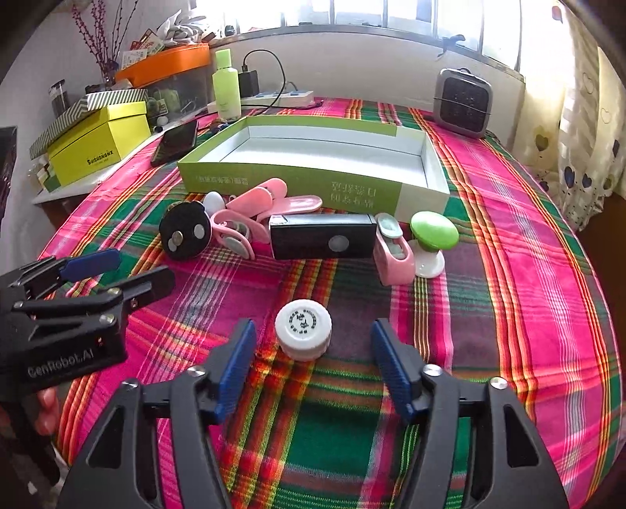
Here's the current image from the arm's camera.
Distance from the black round disc at pixel (183, 235) to the point at (508, 206) in inches?
12.6 inches
Is the open green box at pixel (324, 157) nearer than 20 inches to the camera or not?
yes
Calculate the distance from the small white round jar at pixel (303, 334) to the open green box at pixel (324, 157). Use inches.
8.3 inches
Give the 3D distance separating the point at (200, 176) and the pink holder at pixel (393, 255). Use inches.
7.2 inches
Tell me the distance from the viewpoint to the green knob at pixel (433, 231). Use inches.
5.2 inches
